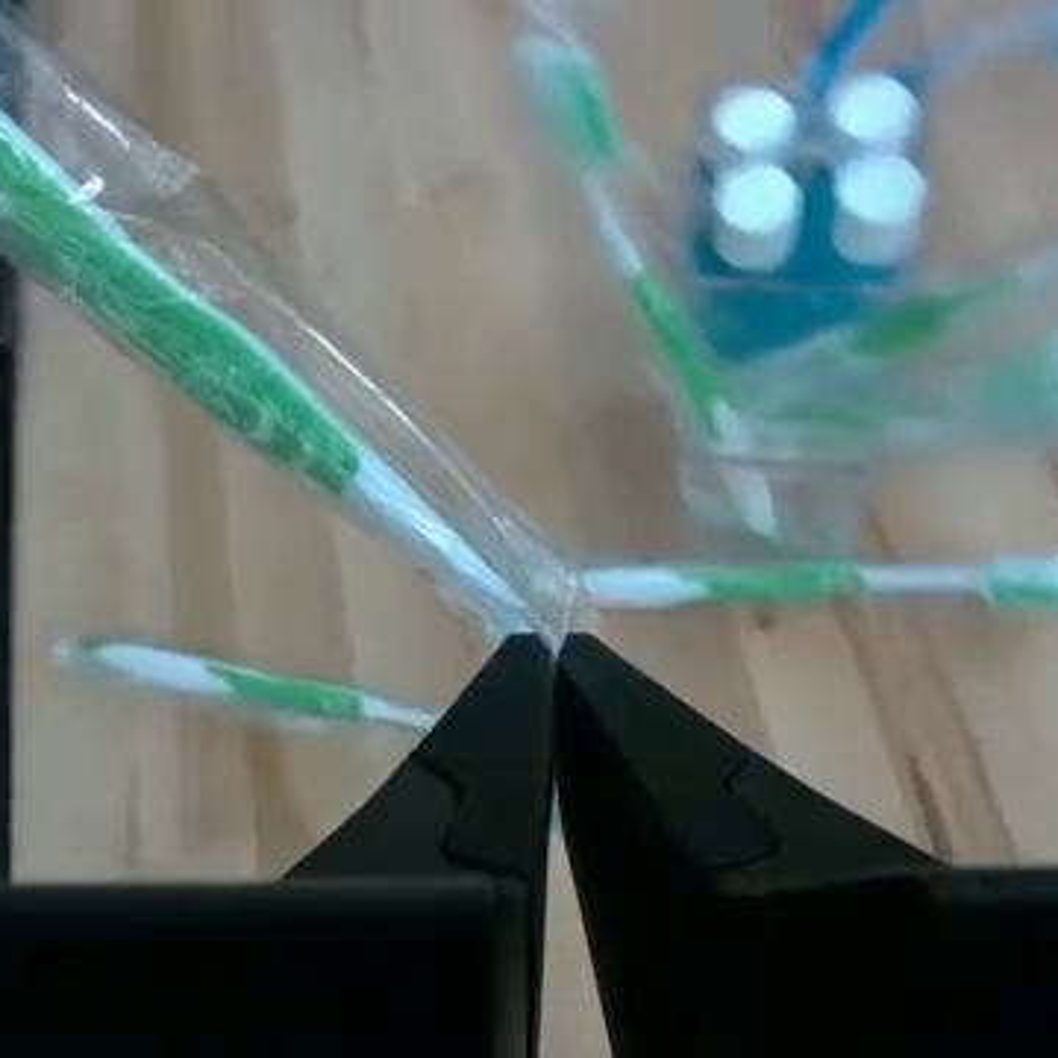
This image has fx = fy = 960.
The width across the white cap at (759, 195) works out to two centimetres.
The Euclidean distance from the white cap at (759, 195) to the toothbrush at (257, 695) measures twenty-four centimetres.
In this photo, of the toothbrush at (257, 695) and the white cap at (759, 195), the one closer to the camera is the white cap.
